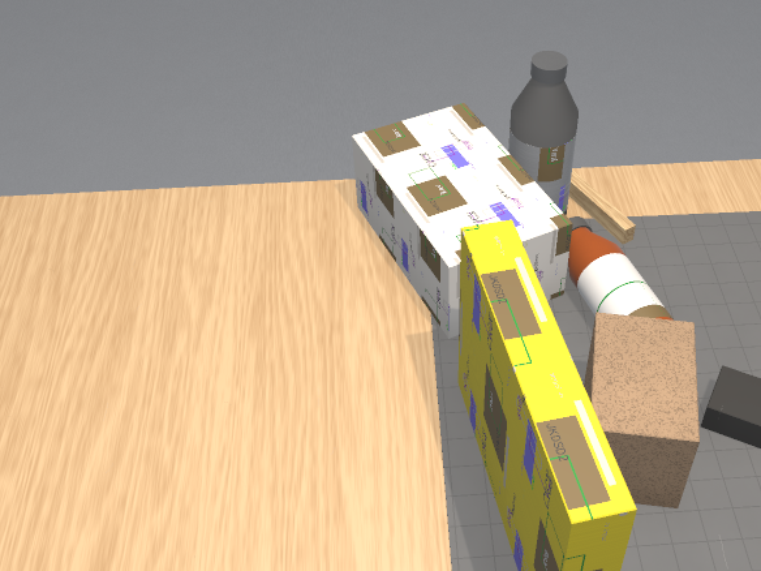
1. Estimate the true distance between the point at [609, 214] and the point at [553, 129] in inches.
5 inches
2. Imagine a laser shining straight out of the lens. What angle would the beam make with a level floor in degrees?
45 degrees
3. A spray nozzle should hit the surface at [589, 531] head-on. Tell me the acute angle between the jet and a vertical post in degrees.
90 degrees
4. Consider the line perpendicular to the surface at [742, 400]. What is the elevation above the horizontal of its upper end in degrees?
90 degrees
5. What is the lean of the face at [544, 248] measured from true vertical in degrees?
0 degrees
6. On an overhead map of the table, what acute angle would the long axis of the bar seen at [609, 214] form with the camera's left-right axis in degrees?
60 degrees
